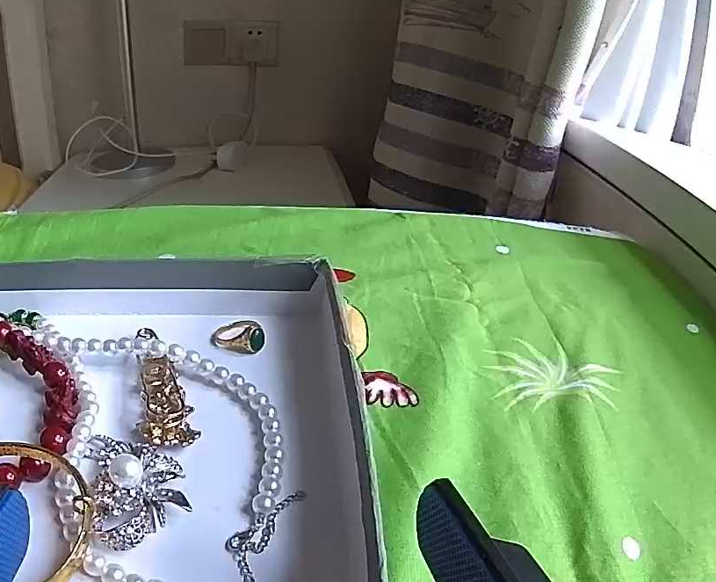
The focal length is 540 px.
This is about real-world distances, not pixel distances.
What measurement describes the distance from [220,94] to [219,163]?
18.8 cm

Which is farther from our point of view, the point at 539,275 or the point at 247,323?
the point at 539,275

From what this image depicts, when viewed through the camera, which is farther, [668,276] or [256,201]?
[256,201]

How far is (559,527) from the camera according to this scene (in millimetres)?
177

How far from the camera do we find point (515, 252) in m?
0.371

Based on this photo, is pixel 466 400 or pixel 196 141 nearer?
pixel 466 400

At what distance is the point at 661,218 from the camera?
16.27 inches

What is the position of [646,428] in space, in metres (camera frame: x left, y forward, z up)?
(-0.144, 0.231, -0.060)

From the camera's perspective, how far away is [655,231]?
0.421 meters

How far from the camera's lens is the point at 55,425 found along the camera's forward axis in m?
0.171

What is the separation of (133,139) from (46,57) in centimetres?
24.6

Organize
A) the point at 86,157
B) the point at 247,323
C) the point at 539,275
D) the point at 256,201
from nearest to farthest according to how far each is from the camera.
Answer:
the point at 247,323 < the point at 539,275 < the point at 256,201 < the point at 86,157

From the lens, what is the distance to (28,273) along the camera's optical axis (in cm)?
23.6

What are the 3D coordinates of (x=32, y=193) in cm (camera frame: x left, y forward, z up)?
(55.9, 81.9, 18.7)

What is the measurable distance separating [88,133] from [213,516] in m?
0.928

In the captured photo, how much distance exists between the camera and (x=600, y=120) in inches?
22.13

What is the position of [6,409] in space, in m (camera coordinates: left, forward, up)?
(0.142, 0.184, -0.047)

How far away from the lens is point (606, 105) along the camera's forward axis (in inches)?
21.58

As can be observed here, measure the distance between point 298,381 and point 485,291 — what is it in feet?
0.467

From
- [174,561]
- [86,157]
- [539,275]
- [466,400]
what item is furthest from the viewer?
[86,157]

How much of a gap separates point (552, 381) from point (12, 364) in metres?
0.256

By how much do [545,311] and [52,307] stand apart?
0.895ft

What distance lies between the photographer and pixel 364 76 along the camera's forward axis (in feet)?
3.246
